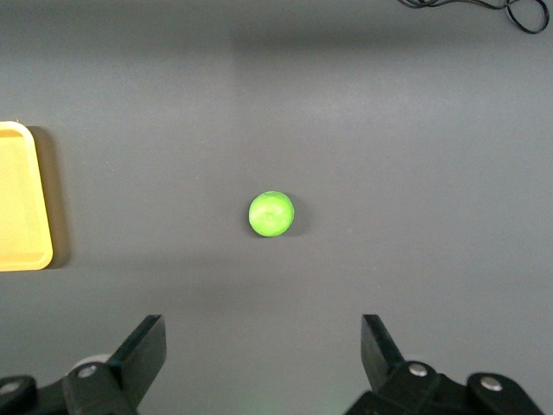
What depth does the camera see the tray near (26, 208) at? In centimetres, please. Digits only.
61.9
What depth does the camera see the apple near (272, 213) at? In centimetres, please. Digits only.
53.9
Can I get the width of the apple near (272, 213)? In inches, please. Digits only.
3.0
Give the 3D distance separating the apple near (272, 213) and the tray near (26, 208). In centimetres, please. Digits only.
46.9
